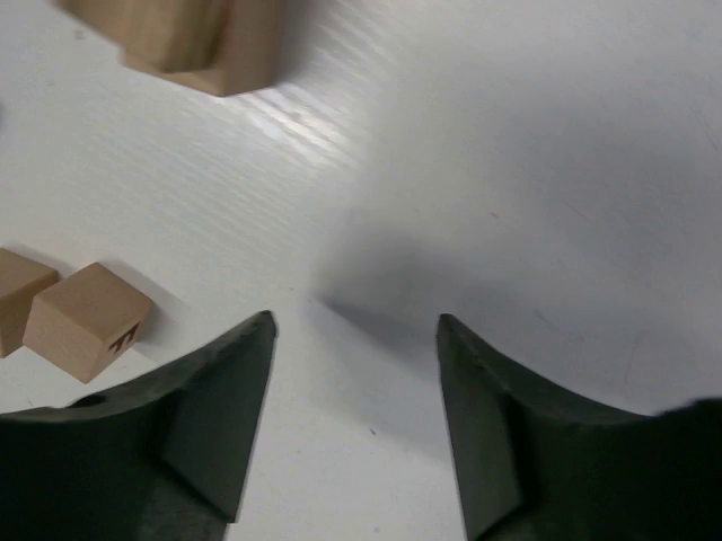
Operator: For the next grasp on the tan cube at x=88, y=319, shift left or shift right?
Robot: left
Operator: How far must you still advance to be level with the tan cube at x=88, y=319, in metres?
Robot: Approx. 0.009 metres.
